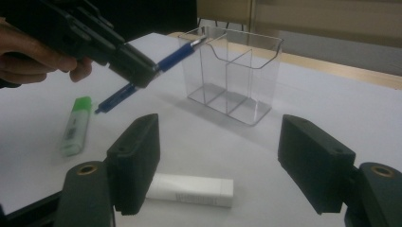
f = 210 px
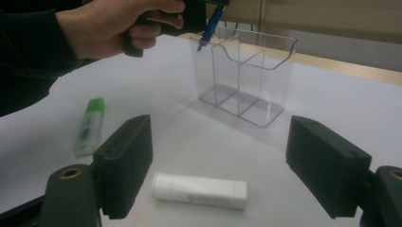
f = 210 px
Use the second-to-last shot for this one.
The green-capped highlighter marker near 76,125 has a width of 2.7 centimeters.
